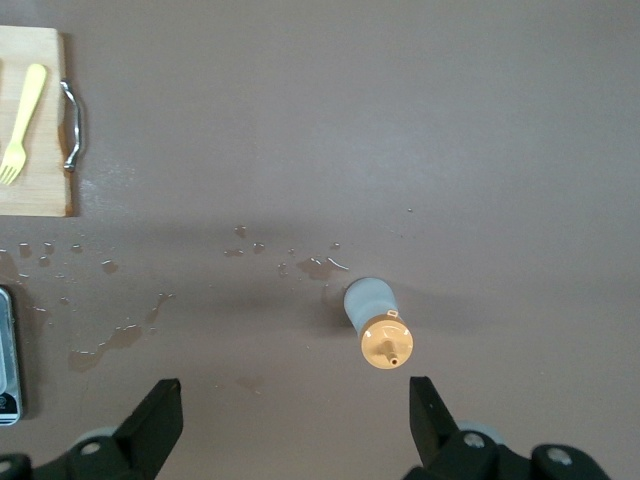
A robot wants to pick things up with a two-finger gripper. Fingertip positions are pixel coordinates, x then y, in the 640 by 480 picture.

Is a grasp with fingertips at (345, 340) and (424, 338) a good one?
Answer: Yes

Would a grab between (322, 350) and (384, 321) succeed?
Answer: No

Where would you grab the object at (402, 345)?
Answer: [[350, 348], [415, 321]]

